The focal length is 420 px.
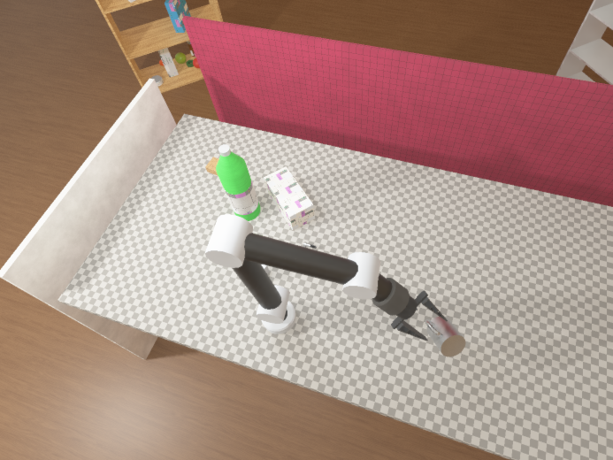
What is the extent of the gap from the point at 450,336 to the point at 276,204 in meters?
0.697

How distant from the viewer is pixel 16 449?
74.93 inches

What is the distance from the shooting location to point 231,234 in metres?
0.818

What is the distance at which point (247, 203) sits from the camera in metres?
1.330

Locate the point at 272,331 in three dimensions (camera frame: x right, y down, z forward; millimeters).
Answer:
(-94, 282, 1186)

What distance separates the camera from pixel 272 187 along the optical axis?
136.4 centimetres

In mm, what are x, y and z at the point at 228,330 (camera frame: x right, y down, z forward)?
(-224, 288, 1227)

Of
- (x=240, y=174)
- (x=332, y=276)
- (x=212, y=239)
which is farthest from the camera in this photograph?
(x=240, y=174)

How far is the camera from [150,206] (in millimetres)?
1476

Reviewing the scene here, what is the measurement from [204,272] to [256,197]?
0.934 feet

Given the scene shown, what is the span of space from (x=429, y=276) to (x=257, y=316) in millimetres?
521

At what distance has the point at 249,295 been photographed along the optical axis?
1275 millimetres

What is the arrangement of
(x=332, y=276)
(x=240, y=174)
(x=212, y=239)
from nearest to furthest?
(x=212, y=239), (x=332, y=276), (x=240, y=174)

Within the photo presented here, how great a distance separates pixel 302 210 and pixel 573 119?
922mm

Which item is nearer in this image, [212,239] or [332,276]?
[212,239]

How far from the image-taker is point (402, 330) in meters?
1.015

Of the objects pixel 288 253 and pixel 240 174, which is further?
pixel 240 174

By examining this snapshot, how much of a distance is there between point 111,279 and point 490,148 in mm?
1392

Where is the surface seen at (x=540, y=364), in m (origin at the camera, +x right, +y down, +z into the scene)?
(0.620, 0.357, 1.099)

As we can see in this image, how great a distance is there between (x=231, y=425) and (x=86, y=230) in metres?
1.031

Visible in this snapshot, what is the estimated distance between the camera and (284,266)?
86.7 centimetres

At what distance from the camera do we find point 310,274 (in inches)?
34.97
